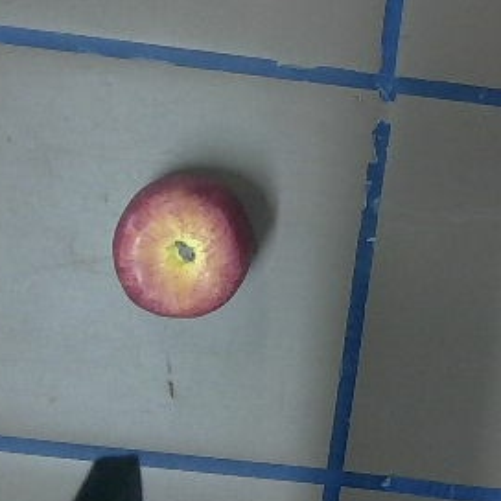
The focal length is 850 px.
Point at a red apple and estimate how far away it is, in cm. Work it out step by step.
Location: (185, 242)
Opposite edges: (183, 174), (183, 315)
Apparent size = 315 − 174 = 141 px
Real size ≈ 7.3 cm
Depth = focal length × real size / apparent size = 850 × 7.3 / 141 = 44.0 cm
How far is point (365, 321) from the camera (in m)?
0.50
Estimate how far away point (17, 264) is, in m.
0.49
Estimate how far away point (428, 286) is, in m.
0.50
